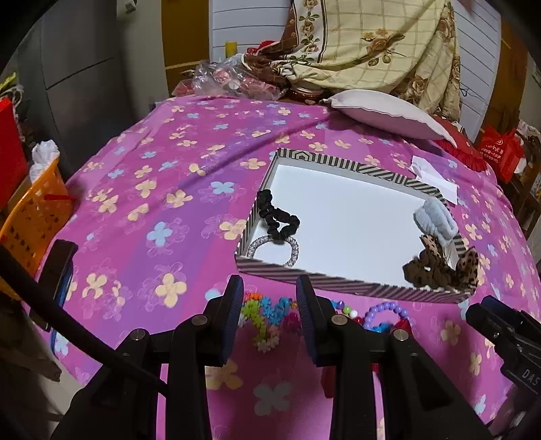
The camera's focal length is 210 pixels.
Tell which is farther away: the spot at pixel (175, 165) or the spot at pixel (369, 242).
spot at pixel (175, 165)

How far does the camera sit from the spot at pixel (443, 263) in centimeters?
21.9

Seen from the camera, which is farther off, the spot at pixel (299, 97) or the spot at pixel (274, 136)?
spot at pixel (299, 97)

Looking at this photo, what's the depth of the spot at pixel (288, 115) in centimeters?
55.8

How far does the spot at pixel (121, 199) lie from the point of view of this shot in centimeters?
29.3

